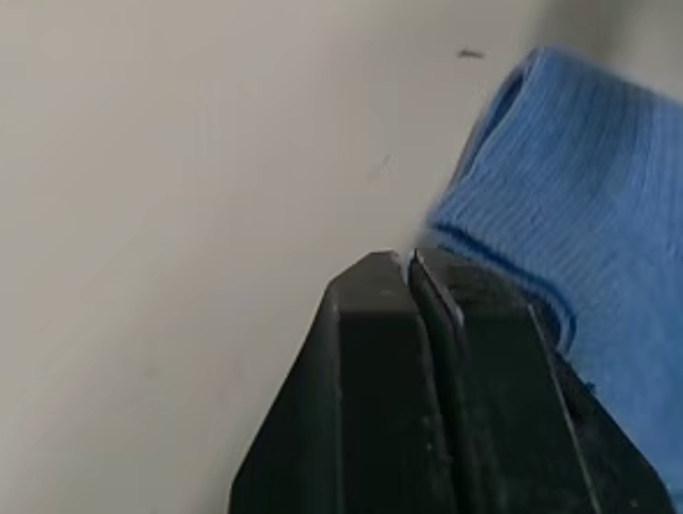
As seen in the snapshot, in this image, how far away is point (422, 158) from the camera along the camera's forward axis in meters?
0.223

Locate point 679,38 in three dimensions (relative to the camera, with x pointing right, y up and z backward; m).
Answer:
(0.096, 0.062, -0.256)

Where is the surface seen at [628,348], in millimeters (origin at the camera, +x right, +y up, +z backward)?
(50, -16, -160)

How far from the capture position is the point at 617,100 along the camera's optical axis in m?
0.194

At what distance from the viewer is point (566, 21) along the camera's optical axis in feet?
0.842

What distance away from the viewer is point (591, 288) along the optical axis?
16.4 cm

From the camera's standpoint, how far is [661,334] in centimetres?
16.5

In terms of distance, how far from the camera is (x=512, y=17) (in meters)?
0.257

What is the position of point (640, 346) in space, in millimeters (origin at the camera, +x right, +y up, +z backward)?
(52, -15, -162)

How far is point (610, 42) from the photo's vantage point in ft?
0.826

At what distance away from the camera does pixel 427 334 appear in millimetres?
75

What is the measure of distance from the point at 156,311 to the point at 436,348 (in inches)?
5.08

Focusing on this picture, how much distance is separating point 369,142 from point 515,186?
0.054 meters

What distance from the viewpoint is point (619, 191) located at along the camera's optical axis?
0.179m

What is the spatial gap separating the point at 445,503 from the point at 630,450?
0.052 ft
